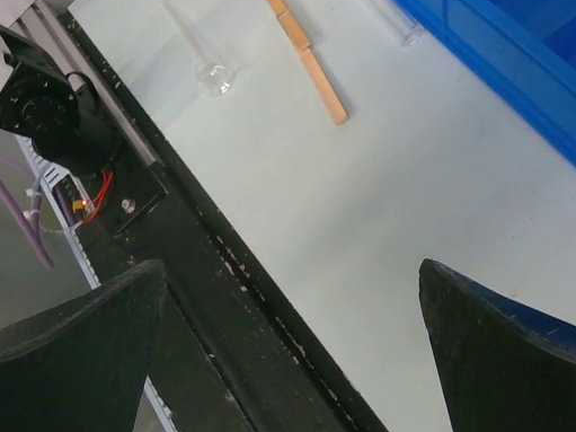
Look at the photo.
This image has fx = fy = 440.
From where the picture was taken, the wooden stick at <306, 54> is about 43 cm away.
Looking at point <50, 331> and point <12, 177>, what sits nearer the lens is point <50, 331>.
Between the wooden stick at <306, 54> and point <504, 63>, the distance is 19 cm.
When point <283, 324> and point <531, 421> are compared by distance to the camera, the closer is point <531, 421>.
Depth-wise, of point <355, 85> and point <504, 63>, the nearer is point <504, 63>.
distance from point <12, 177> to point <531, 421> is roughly 60 cm
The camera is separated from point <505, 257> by 32 cm.
